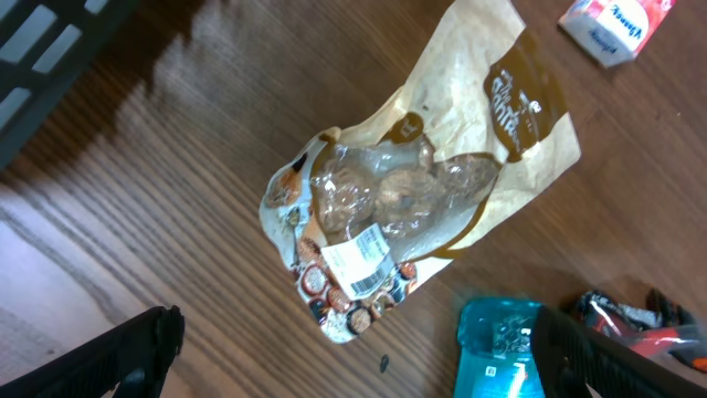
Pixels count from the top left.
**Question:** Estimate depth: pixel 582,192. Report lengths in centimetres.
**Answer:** Approx. 28.0 centimetres.

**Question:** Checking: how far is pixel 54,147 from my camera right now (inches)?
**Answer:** Approx. 8.3 inches.

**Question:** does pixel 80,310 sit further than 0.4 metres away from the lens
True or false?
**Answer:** False.

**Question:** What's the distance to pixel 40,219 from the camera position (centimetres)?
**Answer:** Approx. 21.2 centimetres.

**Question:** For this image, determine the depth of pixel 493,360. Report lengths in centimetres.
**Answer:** Approx. 24.3 centimetres.

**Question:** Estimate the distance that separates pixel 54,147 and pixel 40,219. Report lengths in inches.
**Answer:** Approx. 1.7 inches.

